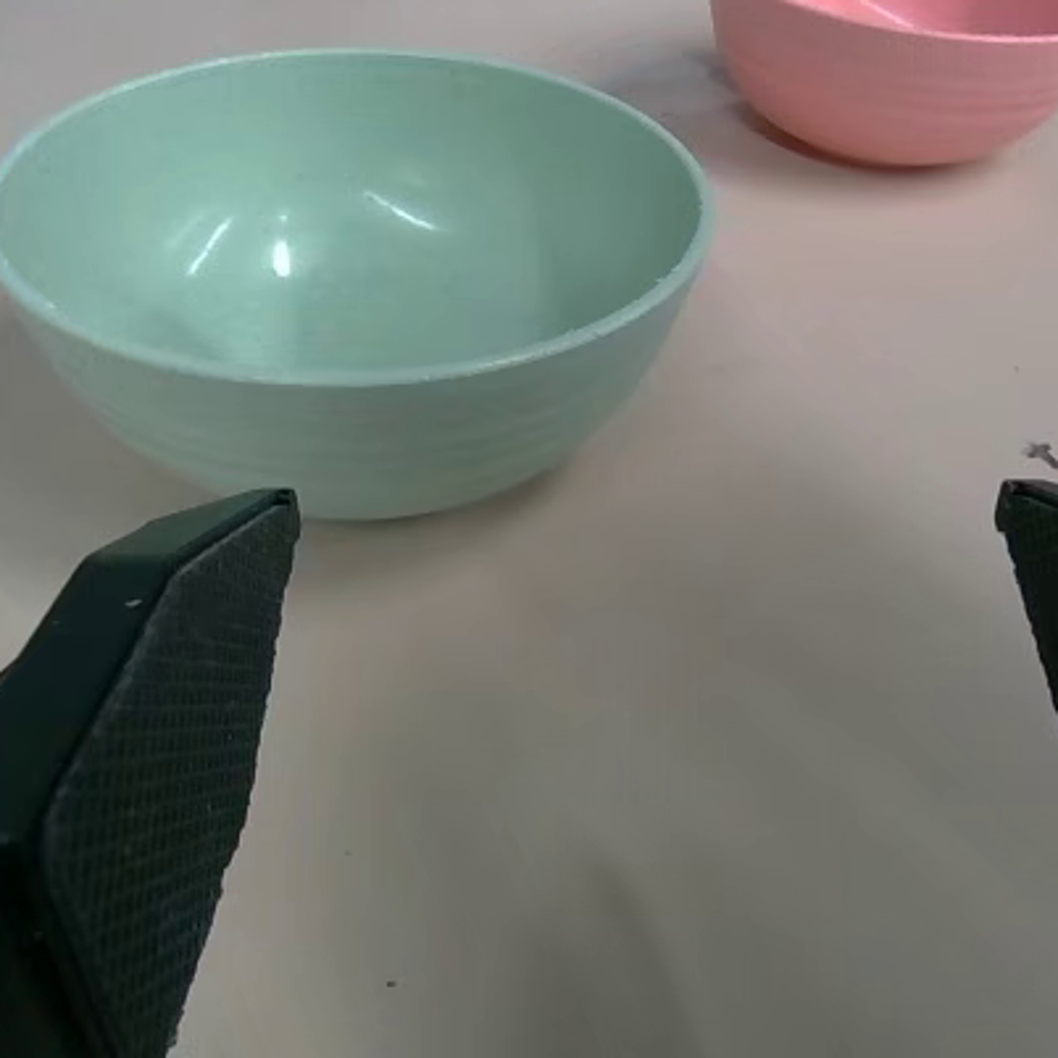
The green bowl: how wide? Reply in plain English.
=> To fit around the green bowl, the fingers should spread 115 millimeters.
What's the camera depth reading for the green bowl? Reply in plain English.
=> Relative to the camera, the green bowl sits at a depth of 265 millimeters.
